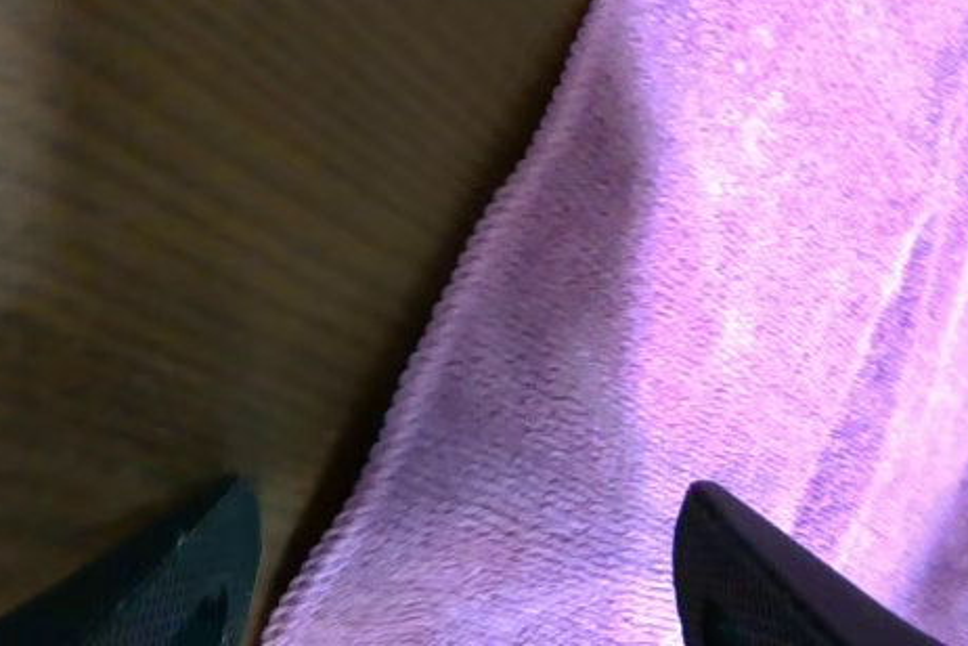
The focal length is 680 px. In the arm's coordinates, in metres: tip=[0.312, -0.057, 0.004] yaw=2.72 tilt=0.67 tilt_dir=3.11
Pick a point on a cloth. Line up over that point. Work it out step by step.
Cloth: pixel (793, 256)
Spot straight below the gripper: (399, 467)
Gap right in the image ~ 0.111 m
Gap up in the image ~ 0.021 m
Image right, in the arm's axes = (cos(yaw), sin(yaw)) = (cos(2.72), sin(2.72)) = (-0.912, 0.409)
Image up, in the arm's axes = (-sin(yaw), cos(yaw)) = (-0.409, -0.912)
Move = gap right * image right + gap up * image up = 0.111 * (-0.912, 0.409) + 0.021 * (-0.409, -0.912) = (-0.110, 0.026) m
Target = tip + move = (0.312, -0.057) + (-0.110, 0.026) = (0.202, -0.031) m
Length of the move = sqrt((-0.110)**2 + 0.026**2) = 0.113 m
Lined up before the move (within 0.02 m)? 0.113 >= 0.02, so no
